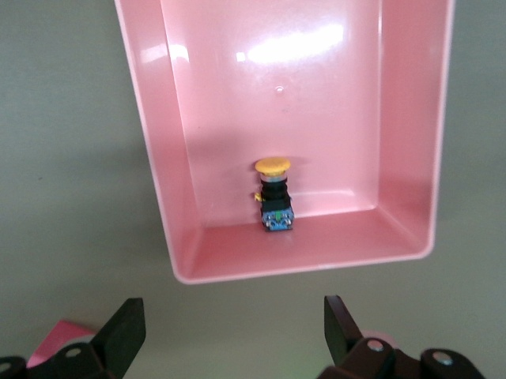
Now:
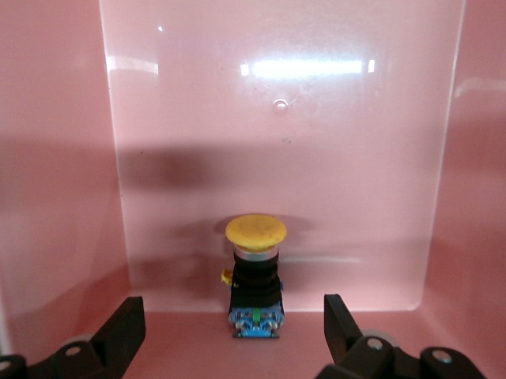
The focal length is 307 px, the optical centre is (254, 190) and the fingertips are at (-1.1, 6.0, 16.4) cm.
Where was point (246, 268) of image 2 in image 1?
[269, 187]
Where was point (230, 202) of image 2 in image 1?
[255, 151]
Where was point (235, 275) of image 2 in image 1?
[262, 194]
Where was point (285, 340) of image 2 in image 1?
[296, 230]
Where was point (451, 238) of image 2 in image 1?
[389, 159]
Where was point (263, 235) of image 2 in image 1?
[277, 166]
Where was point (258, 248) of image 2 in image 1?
[275, 173]
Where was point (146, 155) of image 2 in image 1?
[202, 131]
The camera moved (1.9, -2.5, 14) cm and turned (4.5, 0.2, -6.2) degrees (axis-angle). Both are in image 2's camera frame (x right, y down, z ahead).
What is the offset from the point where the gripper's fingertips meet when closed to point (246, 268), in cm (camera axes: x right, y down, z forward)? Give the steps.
Same point in image 1: (269, 187)
Lens distortion: small
With the camera's turn undone = (269, 187) rotated by (-4.5, -0.2, 6.2) degrees = (267, 213)
Shift in y = 213 - 268 = -55 px
Pixels from centre = 213 - 190 = 23 px
Depth = (focal length * move down - pixels from centre * move ahead) / shift = (307 * (-2.5) - 23 * 14) / (-55) = (-767.5 - 322) / (-55) = -1089.5 / (-55) = 19.8 cm
Right of the camera = (x - centre x) * depth / focal length = (246 - 254) * 19.8 / 307 = -0.5 cm
Down from the camera = (y - centre y) * depth / focal length = (268 - 190) * 19.8 / 307 = 5.0 cm
Offset = (right, down, depth) - fingertips = (-0.5, 5.0, 19.8) - (-1.1, 6.0, 16.4) = (0.6, -1.0, 3.4) cm
Would the fingertips close on that exact spot? no
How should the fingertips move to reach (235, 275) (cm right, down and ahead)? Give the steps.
Same point in image 1: (262, 194)
Lens distortion: small
With the camera's turn undone = (262, 194) rotated by (-4.5, -0.2, 6.2) degrees = (259, 219)
Shift in y = 219 - 275 = -56 px
Pixels from centre = 219 - 190 = 29 px
Depth = (focal length * move down - pixels from centre * move ahead) / shift = (307 * (-2.5) - 29 * 14) / (-56) = (-767.5 - 406) / (-56) = -1173.5 / (-56) = 21.0 cm
Right of the camera = (x - centre x) * depth / focal length = (235 - 254) * 21.0 / 307 = -1.3 cm
Down from the camera = (y - centre y) * depth / focal length = (275 - 190) * 21.0 / 307 = 5.8 cm
Offset = (right, down, depth) - fingertips = (-1.3, 5.8, 21.0) - (-1.1, 6.0, 16.4) = (-0.2, -0.2, 4.6) cm
Would the fingertips close on that exact spot? no
